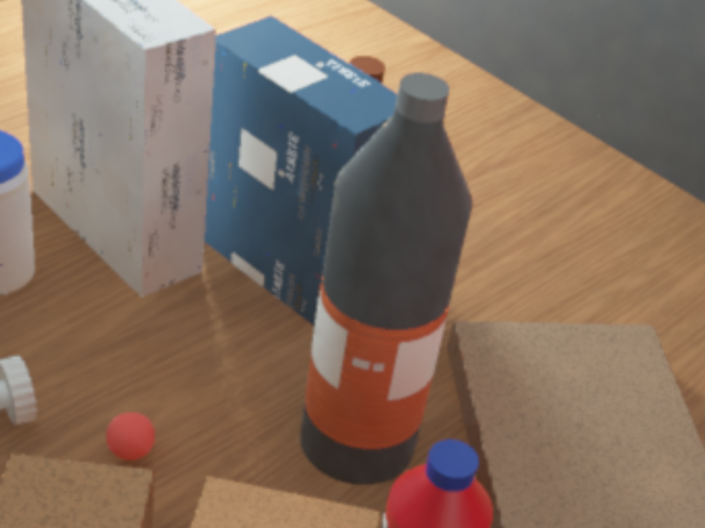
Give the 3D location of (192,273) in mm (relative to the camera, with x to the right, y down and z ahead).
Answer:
(-135, 8, 1033)

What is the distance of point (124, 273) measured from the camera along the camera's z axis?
1015mm

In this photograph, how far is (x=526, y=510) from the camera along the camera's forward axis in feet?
2.756

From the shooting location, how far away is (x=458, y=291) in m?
1.064

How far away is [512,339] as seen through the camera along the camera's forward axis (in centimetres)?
97.7

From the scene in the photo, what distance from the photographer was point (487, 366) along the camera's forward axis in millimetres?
949

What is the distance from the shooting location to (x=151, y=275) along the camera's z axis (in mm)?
999

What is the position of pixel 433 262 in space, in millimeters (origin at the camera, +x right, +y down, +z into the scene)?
(51, -1, 754)

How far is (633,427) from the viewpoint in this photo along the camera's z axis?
916 mm

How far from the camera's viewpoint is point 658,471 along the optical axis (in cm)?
88.4

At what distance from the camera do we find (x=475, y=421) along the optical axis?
908 mm

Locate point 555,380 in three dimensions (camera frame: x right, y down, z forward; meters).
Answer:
(0.160, 0.092, 0.946)
